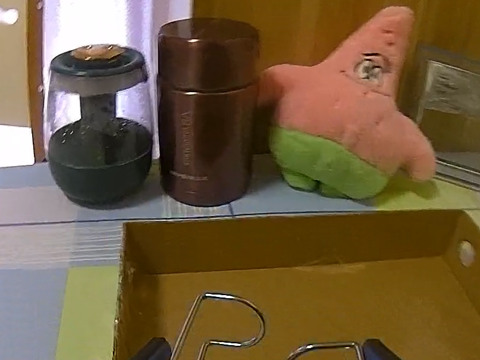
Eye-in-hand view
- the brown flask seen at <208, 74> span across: 102 millimeters
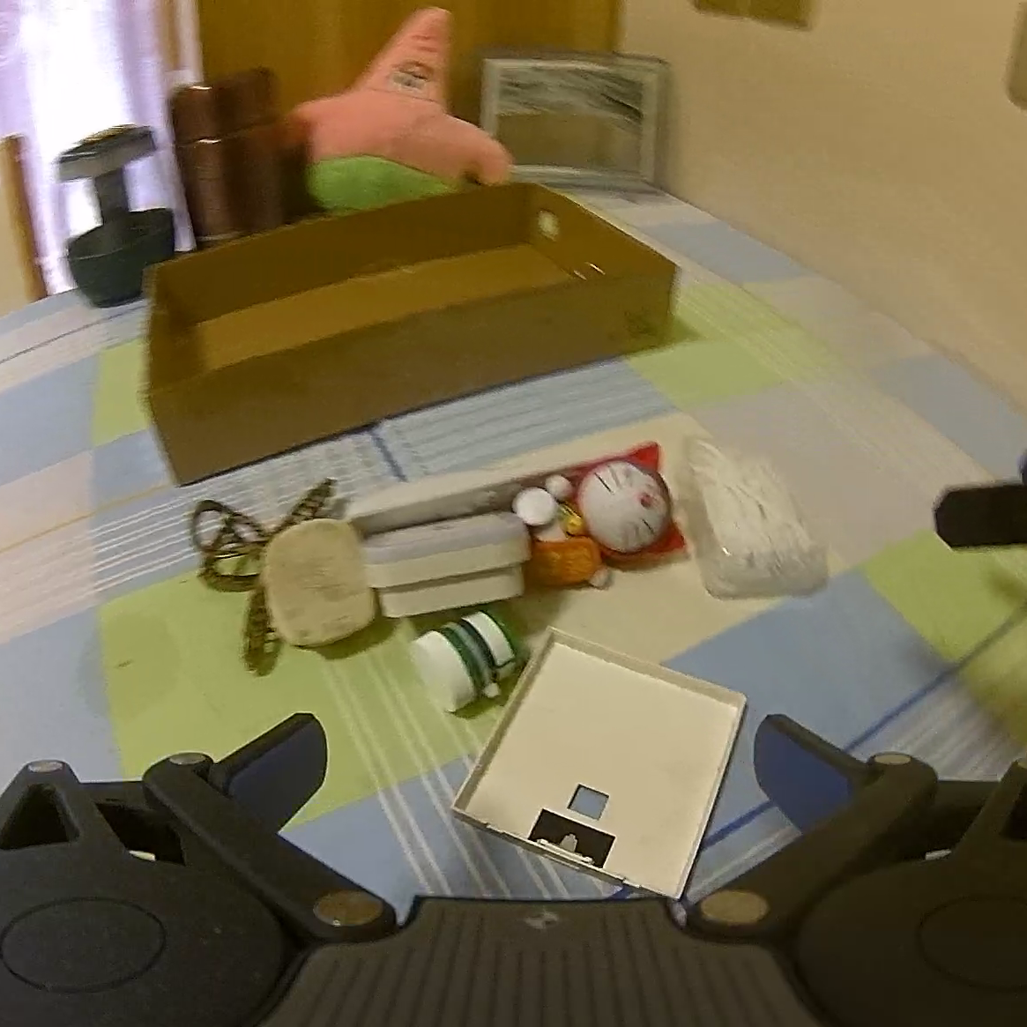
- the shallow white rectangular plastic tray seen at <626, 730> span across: 88 millimeters
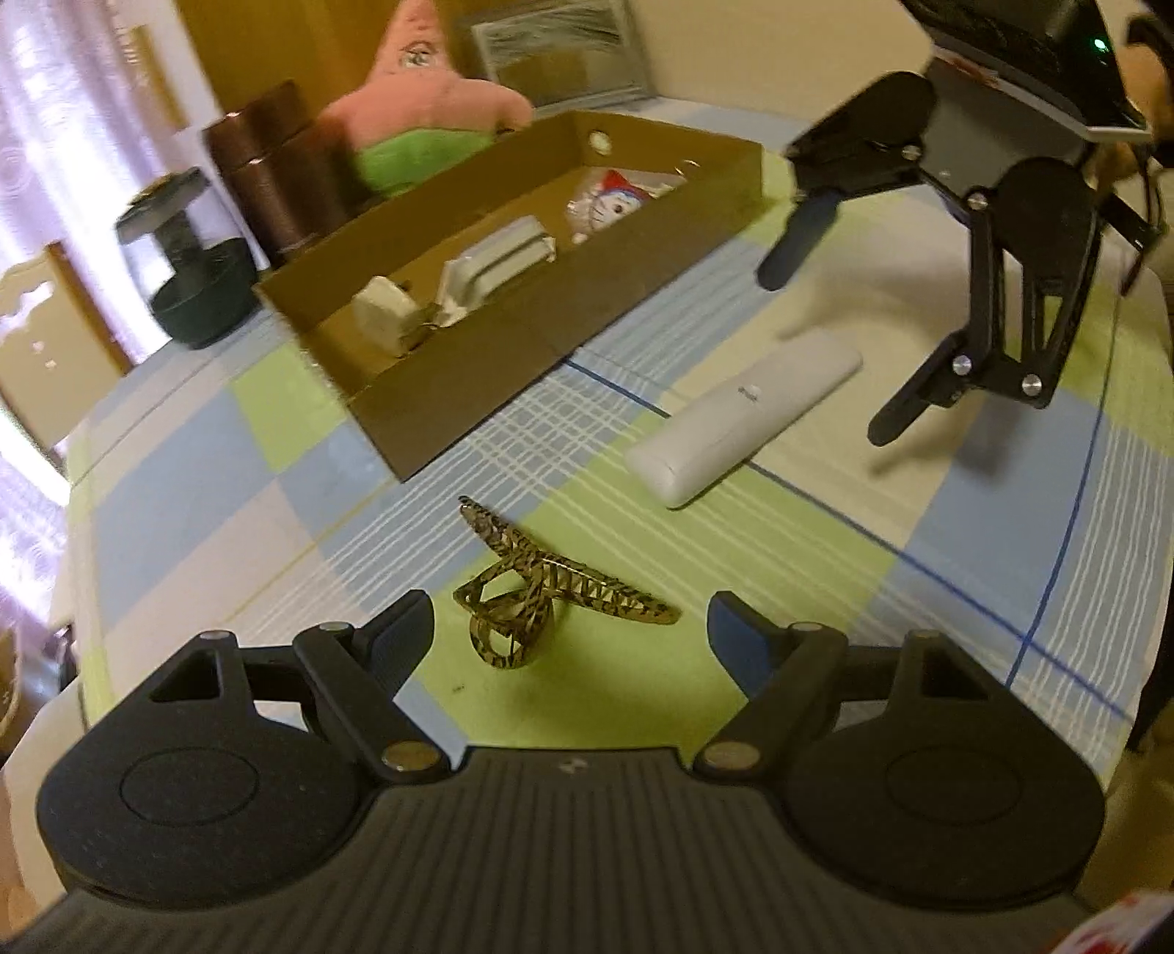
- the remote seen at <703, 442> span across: 36 millimeters
